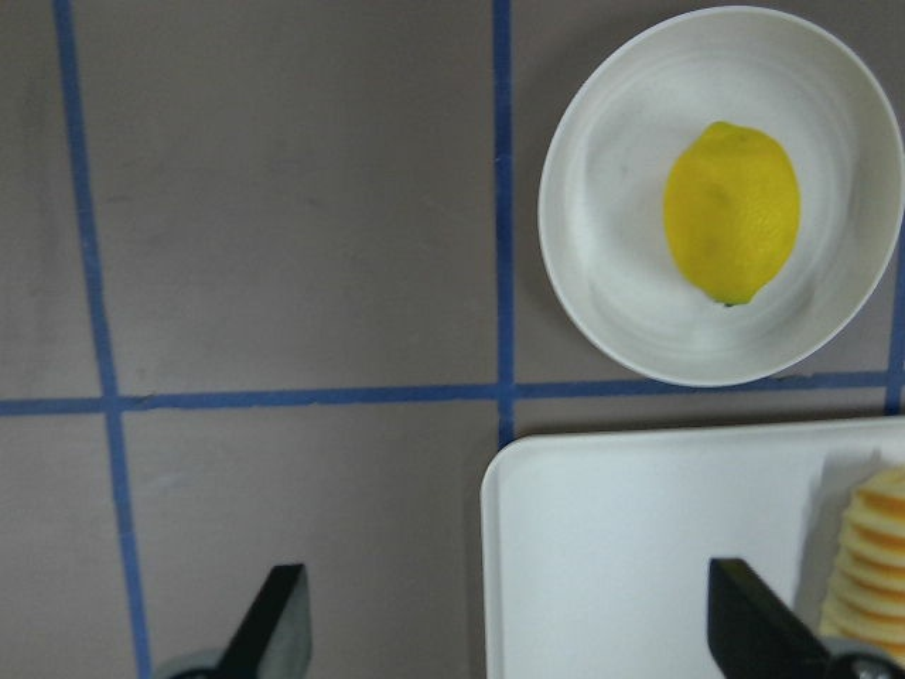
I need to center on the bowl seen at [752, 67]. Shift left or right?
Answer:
right
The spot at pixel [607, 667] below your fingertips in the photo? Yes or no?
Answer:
Yes
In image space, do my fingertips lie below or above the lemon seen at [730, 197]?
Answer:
Below
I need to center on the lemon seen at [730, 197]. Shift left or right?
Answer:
right
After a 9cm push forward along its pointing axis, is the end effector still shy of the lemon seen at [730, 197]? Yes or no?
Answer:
Yes
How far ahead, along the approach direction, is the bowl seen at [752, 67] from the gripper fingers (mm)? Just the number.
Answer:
220
